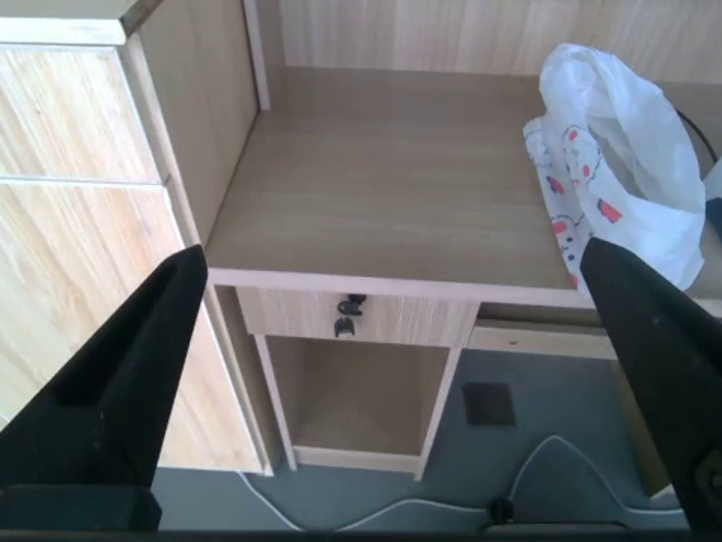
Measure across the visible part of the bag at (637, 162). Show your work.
Actual size ≈ 15.7 cm
Opposite edges: (543, 194), (692, 144)
Size in the image = √((692 − 543)² + (194 − 144)²) = 157 px
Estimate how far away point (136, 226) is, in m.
0.456
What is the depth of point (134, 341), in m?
0.094
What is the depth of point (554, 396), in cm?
104.5
